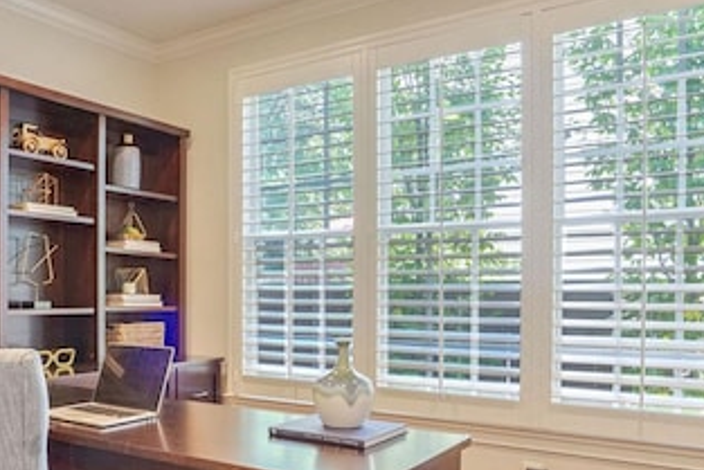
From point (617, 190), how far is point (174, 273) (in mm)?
2449

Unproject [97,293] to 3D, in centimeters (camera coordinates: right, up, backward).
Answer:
(-135, -31, -361)

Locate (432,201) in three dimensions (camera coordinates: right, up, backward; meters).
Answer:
(0.37, 0.15, -3.52)

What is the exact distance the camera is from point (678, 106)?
120 inches

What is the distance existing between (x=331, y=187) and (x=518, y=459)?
1618 millimetres

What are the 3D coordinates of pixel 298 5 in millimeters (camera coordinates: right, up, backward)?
(-313, 1219, -3972)

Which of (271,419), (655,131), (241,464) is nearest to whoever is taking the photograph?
(241,464)

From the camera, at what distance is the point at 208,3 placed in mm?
3914

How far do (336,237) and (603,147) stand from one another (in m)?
1.32

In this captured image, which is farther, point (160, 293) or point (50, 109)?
point (160, 293)

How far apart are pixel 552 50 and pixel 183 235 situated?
2.21 m

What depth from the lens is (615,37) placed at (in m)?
3.21

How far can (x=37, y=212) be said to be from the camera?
10.9 feet

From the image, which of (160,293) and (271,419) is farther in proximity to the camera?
(160,293)

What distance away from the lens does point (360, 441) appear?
1.74 meters

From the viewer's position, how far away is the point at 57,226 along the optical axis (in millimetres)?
3735

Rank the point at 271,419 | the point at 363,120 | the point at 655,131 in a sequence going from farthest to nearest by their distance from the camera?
the point at 363,120, the point at 655,131, the point at 271,419

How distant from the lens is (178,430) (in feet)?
6.27

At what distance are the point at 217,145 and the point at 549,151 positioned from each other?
1.91 metres

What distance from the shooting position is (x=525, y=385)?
10.7 feet

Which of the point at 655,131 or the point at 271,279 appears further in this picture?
the point at 271,279

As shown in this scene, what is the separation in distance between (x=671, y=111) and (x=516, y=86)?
0.64 meters

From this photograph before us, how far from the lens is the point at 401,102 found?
364cm
